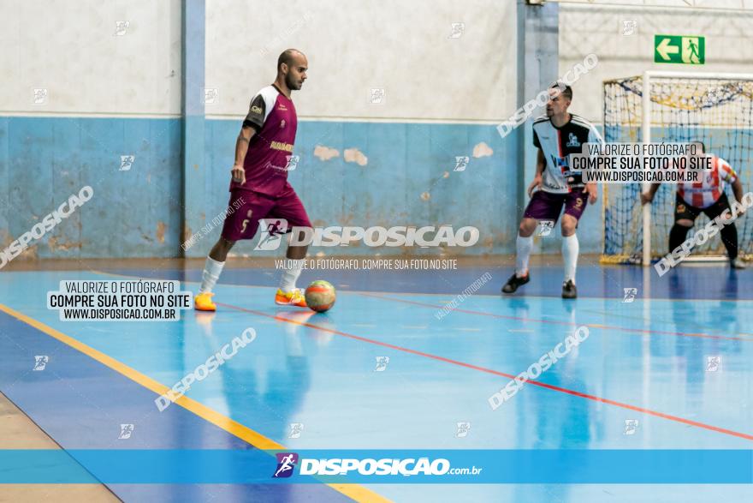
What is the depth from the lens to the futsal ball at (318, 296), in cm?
968.8
